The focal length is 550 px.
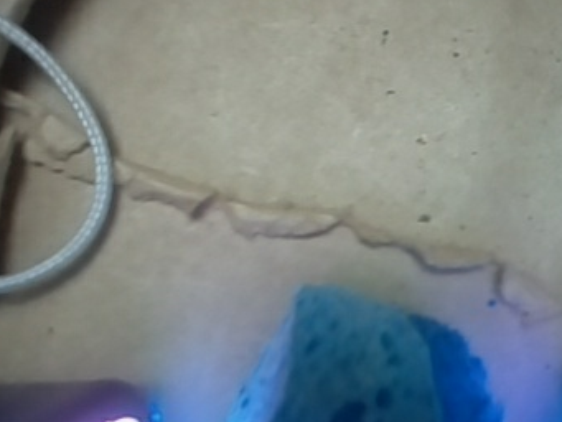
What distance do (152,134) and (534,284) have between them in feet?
0.16

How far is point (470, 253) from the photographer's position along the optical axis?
6.1cm

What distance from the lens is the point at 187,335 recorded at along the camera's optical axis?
6.4 cm

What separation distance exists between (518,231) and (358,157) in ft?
0.07

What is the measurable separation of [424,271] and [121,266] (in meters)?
0.04

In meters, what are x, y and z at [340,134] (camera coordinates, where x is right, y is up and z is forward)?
(0.007, 0.009, 0.063)

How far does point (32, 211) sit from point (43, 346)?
0.052 feet

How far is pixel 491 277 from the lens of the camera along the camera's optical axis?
6.0cm

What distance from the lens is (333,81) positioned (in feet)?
0.21

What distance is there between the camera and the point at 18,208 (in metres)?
0.07

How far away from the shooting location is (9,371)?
6.5cm

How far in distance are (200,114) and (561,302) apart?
4.7cm

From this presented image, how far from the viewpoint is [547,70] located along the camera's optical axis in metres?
0.06

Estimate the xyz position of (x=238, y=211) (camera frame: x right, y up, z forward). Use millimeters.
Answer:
(-5, 0, 63)

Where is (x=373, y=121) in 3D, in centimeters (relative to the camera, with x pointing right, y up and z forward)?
(1.1, 1.0, 6.3)

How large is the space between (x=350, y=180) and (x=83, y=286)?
33 millimetres

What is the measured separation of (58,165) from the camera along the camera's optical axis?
0.07 metres

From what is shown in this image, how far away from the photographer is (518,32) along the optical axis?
2.44 inches
